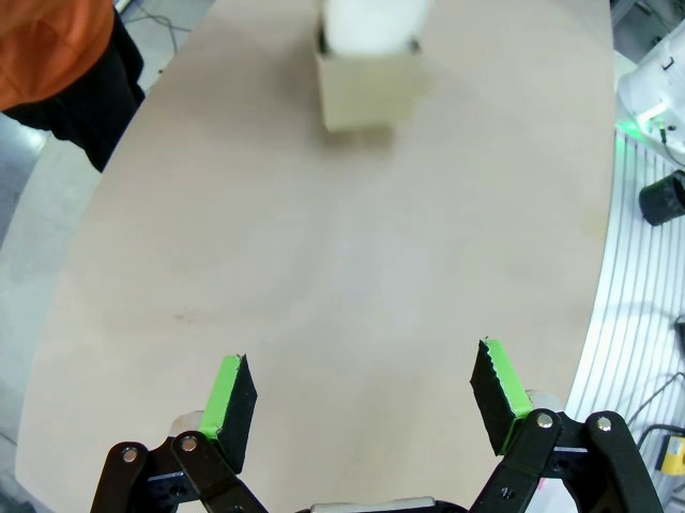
1. Looking at this photo, what's the depth of the point at (505, 278)? Roughly is fine.
40 cm
2. Looking at this photo, what's the depth of the point at (270, 460)? Roughly is fine.
35 cm
3. Looking at this photo, what's the depth of the point at (455, 494)? Roughly is fine.
35 cm
